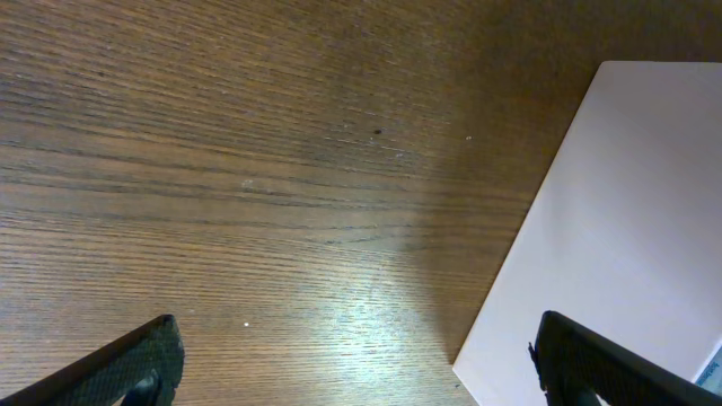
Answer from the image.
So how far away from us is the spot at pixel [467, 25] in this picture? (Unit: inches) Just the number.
5.9

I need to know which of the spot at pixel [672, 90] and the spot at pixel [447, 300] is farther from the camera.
spot at pixel [447, 300]

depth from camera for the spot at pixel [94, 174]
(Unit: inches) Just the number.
4.9

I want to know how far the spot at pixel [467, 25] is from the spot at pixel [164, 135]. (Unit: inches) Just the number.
4.9

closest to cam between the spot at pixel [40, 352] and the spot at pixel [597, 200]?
spot at pixel [40, 352]

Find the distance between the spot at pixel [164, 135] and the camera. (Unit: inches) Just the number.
5.0

